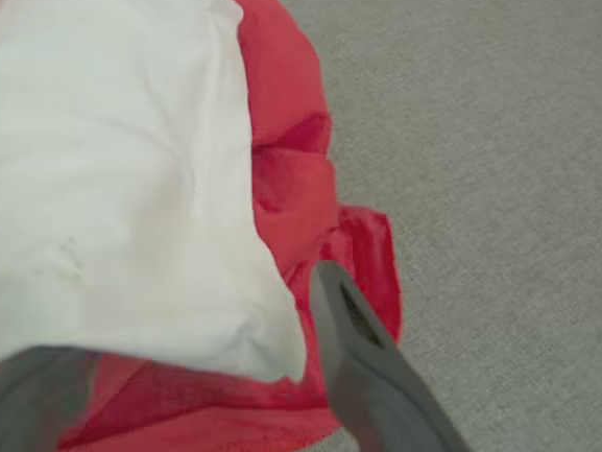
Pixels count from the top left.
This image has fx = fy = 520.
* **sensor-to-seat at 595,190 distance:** 22 cm.
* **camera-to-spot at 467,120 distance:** 23 cm.
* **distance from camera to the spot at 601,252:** 20 cm.
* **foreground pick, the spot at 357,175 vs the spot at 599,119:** The spot at 357,175.
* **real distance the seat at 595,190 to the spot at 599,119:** 4 cm.
